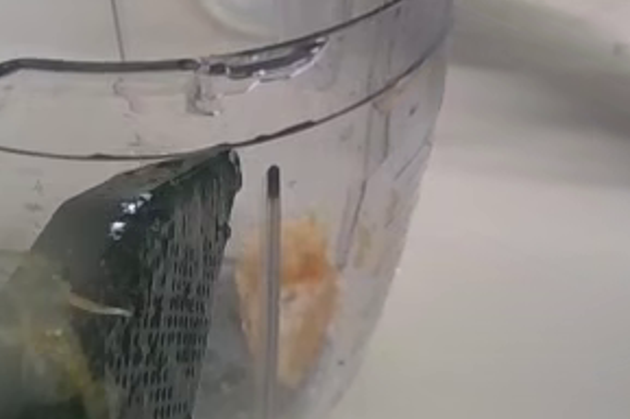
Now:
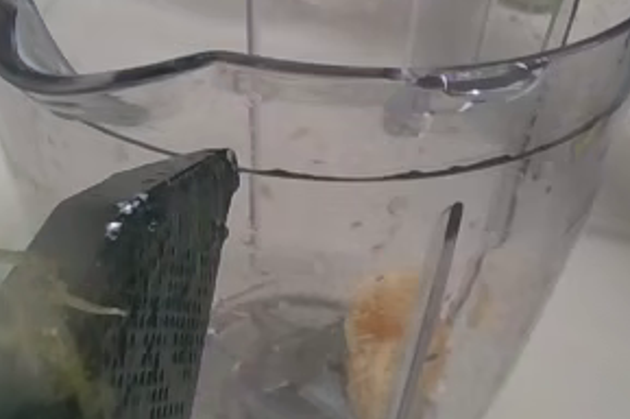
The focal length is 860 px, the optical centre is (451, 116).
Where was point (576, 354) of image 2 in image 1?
[468, 281]
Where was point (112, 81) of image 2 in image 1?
out of view
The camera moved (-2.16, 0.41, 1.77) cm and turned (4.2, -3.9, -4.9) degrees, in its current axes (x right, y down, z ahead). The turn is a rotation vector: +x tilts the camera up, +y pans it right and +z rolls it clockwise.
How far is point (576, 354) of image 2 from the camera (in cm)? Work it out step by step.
Match in image 1: (468, 281)
Lens distortion: small
With the camera's turn undone = (468, 281) rotated by (-4.2, 3.9, 4.9) degrees = (510, 351)
Disparity in x = 510 - 576 = -66 px
Pixels from centre = 510 - 451 = 59 px
Depth = (focal length * move right - pixels from centre * move ahead) / disparity = (860 * (-2.16) - 59 * 1.77) / (-66) = (-1857.6 - 104.43) / (-66) = -1962.03 / (-66) = 29.7 cm
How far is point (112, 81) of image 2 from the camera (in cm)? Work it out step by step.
Match in image 1: out of view, so can't triangulate
Depth: about 9.8 cm
